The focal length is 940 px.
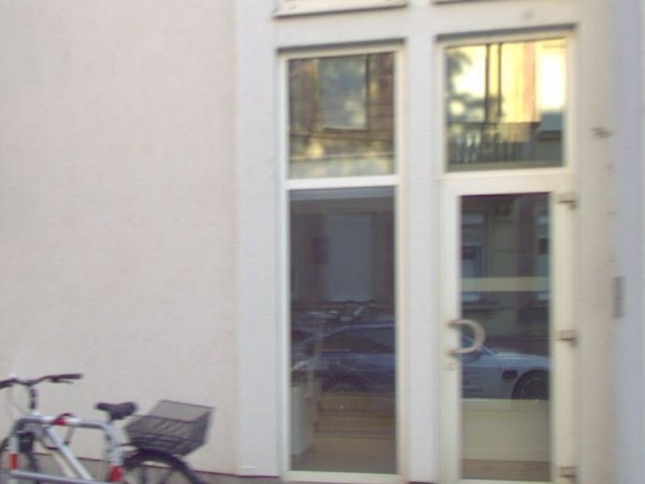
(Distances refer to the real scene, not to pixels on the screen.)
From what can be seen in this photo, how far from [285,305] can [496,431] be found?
2.30 m

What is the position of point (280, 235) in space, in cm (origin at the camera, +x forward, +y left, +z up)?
(713, 32, 4)

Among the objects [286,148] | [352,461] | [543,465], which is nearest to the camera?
[286,148]

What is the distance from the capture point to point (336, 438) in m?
9.13

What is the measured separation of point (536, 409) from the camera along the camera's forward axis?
26.7 ft

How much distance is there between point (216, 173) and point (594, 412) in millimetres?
3180

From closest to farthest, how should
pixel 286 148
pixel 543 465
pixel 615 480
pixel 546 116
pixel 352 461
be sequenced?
pixel 615 480, pixel 286 148, pixel 543 465, pixel 352 461, pixel 546 116

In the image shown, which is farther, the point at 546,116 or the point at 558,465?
the point at 546,116

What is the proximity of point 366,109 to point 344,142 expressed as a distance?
0.90m

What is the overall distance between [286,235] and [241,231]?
1.14 feet

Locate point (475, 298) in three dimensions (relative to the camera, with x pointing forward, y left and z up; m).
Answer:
(7.01, -1.09, -0.41)

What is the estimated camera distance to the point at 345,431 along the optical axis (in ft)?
30.7

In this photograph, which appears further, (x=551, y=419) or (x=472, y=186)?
(x=551, y=419)

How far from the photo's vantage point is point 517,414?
26.7ft

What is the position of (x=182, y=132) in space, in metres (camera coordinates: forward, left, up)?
(7.40, 1.11, 0.84)

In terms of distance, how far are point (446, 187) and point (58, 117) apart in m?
3.48

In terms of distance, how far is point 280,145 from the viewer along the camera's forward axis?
719cm

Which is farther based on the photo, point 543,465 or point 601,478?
point 543,465

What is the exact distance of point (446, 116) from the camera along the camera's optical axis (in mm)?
7063

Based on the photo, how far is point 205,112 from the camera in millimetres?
7319

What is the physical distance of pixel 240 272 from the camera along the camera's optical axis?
7070 millimetres

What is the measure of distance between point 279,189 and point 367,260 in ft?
16.6

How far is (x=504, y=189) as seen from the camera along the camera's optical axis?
696 cm
